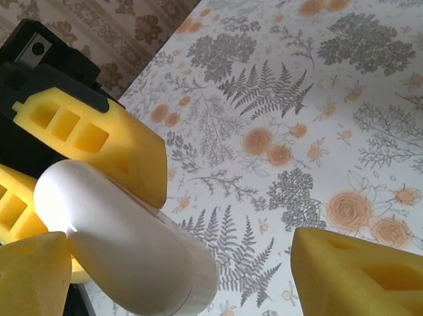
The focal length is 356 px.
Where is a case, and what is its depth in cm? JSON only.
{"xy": [124, 243], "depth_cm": 8.7}
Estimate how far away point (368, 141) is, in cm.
38.2
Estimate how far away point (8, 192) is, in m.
0.125
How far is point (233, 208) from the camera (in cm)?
44.0
